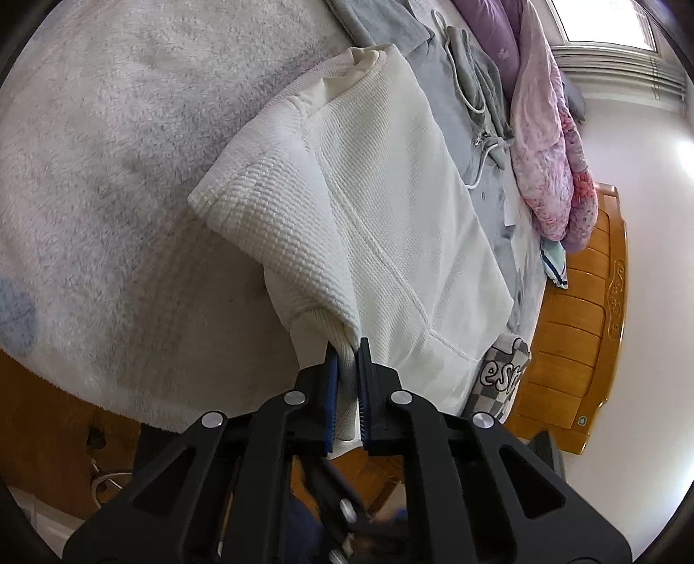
Is a pink quilt in the frame? Format: JSON
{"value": true}
If you measured straight from the grey hoodie located at (473, 83) to pixel (483, 285) with a ruler, what would you get in centimeters? Format: JSON
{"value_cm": 35.5}
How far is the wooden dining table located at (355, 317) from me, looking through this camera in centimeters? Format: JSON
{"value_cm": null}
